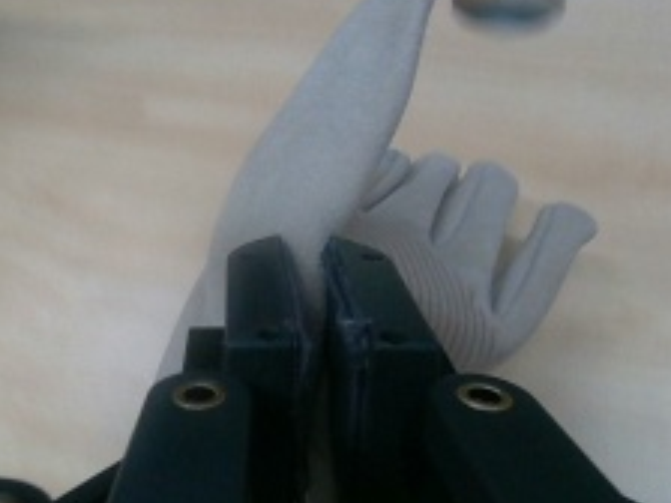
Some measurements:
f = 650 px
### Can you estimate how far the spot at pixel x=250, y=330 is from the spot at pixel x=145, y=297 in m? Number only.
0.157

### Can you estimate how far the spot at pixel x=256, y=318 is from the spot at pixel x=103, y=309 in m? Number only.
0.159

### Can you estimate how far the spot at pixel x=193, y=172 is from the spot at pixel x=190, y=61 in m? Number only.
0.076

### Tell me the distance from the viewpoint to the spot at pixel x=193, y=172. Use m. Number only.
0.258

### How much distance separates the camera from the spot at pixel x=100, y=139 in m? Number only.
0.274

